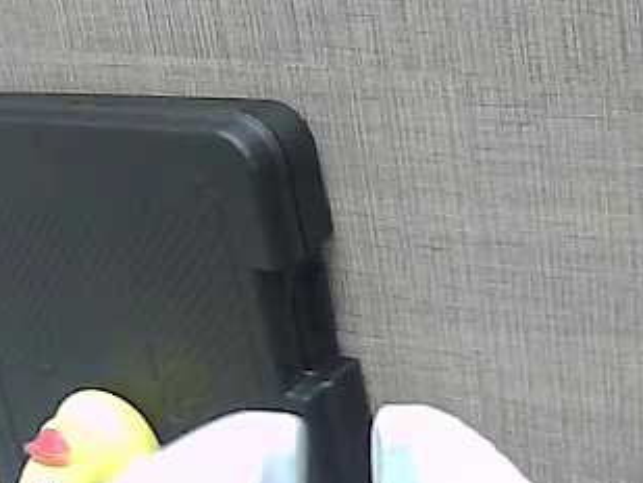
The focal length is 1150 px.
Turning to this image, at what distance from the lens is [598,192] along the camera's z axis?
0.203m

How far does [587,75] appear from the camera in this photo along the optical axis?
0.640ft

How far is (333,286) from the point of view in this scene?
241mm

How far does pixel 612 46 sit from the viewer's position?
19.1cm

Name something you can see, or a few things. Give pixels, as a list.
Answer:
- duck (84, 456)

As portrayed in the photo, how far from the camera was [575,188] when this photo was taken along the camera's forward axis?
0.206m

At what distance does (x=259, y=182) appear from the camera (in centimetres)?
22.1

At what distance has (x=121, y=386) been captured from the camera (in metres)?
0.262
